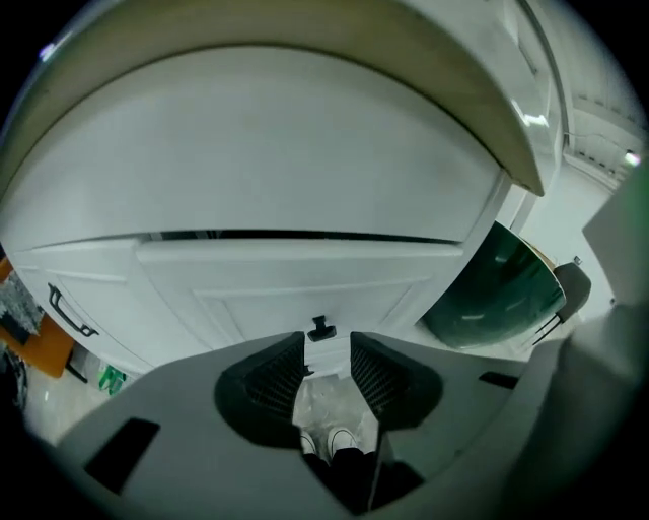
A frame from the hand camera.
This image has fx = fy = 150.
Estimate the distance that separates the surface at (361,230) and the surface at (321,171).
Roughly 4.5 centimeters.
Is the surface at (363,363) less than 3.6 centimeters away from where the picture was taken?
nope
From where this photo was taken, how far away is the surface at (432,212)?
Approximately 10.0 centimeters.
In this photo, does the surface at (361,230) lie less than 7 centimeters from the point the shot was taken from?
nope
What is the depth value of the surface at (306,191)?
I'd say 7.3 centimeters.
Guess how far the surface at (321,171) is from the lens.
6.8 centimeters or so.
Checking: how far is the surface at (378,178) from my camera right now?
Close to 7.6 centimeters.
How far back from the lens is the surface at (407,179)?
Approximately 7.9 centimeters.
